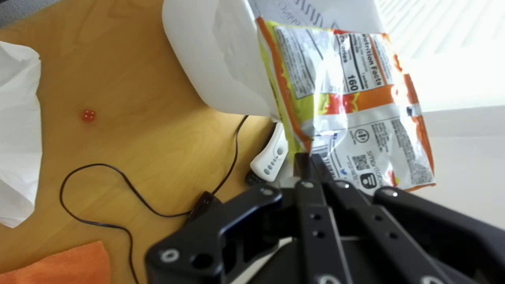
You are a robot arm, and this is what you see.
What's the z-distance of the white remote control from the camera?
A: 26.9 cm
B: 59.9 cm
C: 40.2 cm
B

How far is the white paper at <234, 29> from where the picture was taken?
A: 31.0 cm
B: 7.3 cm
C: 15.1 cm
A

